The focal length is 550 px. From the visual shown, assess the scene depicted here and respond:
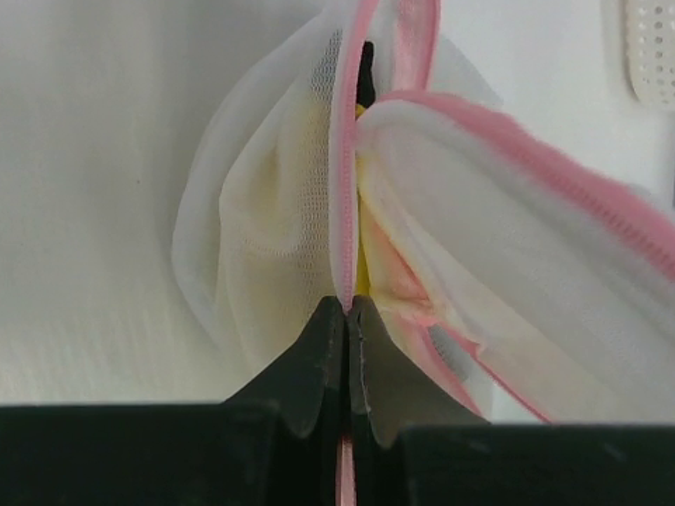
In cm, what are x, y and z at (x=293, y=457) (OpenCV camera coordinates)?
(-0.4, 1.7, 4.5)

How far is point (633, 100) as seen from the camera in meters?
0.477

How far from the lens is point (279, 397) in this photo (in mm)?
81

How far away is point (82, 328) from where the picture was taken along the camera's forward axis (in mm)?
185

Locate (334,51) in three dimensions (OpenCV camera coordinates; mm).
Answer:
(-1, -52, 141)

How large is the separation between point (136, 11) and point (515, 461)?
19.1 cm

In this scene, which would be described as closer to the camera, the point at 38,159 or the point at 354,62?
the point at 354,62

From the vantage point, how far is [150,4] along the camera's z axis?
18.2 centimetres

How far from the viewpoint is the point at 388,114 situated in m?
0.146

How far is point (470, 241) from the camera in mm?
146

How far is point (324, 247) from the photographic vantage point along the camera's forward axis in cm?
15.0

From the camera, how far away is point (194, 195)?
0.197m

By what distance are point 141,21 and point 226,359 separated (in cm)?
13.1

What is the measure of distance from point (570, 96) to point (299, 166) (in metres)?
0.319

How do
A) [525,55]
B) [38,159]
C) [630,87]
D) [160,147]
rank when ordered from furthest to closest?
[630,87] → [525,55] → [160,147] → [38,159]

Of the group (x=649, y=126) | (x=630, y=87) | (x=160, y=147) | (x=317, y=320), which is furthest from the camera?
(x=649, y=126)

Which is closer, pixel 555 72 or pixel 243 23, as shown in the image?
pixel 243 23

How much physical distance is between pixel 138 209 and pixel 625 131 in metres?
0.437

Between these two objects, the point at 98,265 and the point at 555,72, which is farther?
the point at 555,72

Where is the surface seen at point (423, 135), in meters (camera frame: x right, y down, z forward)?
(0.023, -0.031, 0.144)

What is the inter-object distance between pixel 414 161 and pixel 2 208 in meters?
0.123

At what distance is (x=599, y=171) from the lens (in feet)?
1.481

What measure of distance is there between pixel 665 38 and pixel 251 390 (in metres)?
0.461
